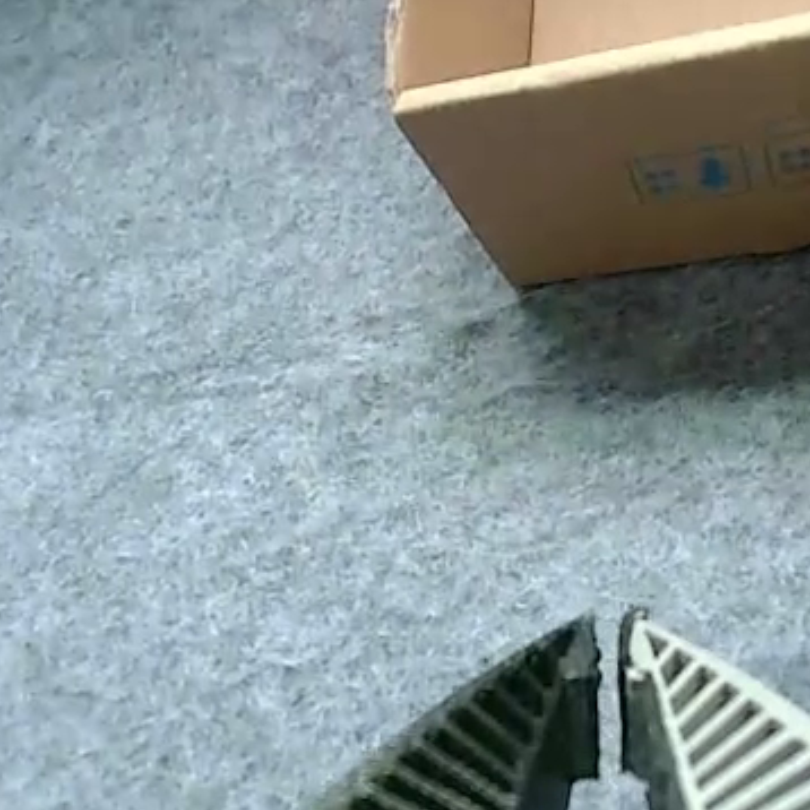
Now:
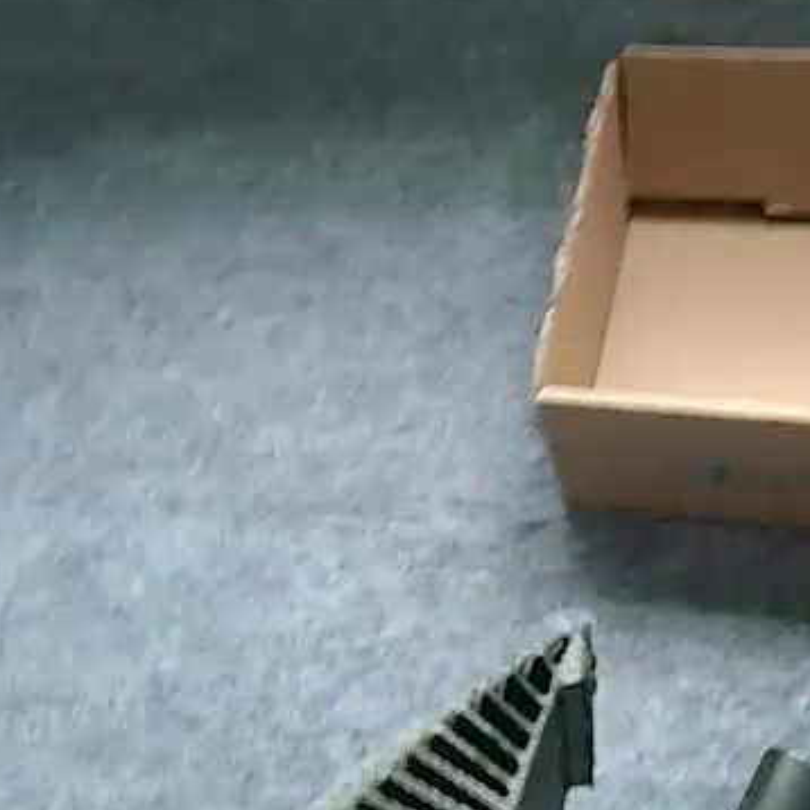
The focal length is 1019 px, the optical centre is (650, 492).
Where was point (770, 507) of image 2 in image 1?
[802, 217]
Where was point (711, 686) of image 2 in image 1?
[760, 509]
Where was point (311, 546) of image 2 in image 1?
[193, 424]
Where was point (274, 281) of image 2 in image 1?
[97, 79]
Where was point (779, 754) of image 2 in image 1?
out of view
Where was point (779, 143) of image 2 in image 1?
out of view
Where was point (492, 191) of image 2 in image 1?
out of view
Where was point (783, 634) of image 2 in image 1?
out of view
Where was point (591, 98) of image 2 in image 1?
out of view
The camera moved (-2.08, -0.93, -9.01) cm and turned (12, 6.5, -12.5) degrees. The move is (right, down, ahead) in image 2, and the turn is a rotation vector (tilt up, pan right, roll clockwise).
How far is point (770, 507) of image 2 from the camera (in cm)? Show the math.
Match in image 1: (802, 217)
Lens distortion: small
Corrected for the turn = (802, 217) rotated by (-12, -6.5, 12.5) degrees = (714, 462)
Disparity in x = 714 - 770 = -56 px
Pixels from centre = 714 - 650 = 64 px
Depth = (focal length * move right - pixels from centre * move ahead) / disparity = (1019 * (-2.08) - 64 * (-9.01)) / (-56) = (-2119.52 - (-576.64)) / (-56) = -1542.88 / (-56) = 27.6 cm
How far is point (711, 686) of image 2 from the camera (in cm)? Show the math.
Match in image 1: (760, 509)
Lens distortion: small
Corrected for the turn = (760, 509) rotated by (-12, -6.5, 12.5) degrees = (616, 736)
Disparity in x = 616 - 711 = -95 px
Pixels from centre = 616 - 650 = -34 px
Depth = (focal length * move right - pixels from centre * move ahead) / disparity = (1019 * (-2.08) - (-34) * (-9.01)) / (-95) = (-2119.52 - 306.34) / (-95) = -2425.86 / (-95) = 25.5 cm
